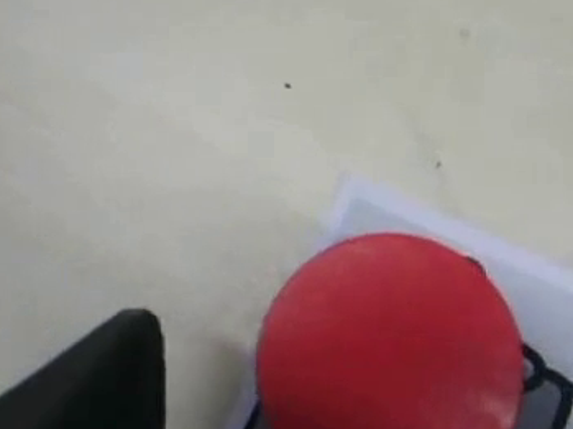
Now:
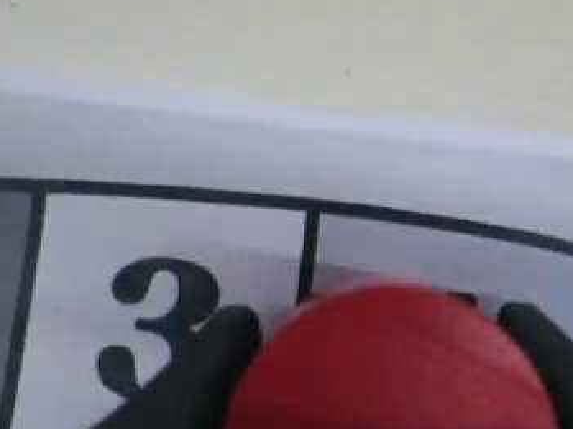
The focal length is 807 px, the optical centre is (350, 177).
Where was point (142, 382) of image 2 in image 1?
on the gripper
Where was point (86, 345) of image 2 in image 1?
out of view
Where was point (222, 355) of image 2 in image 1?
on the gripper
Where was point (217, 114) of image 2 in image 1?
out of view
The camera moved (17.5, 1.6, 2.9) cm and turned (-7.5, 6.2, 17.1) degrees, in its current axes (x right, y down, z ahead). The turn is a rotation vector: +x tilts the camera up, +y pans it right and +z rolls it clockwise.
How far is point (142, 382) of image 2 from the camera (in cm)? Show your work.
In image 1: it moves with the camera, so can't triangulate
Depth ≈ 13.1 cm
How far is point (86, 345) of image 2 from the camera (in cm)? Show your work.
In image 1: out of view, so can't triangulate
Depth ≈ 13.1 cm
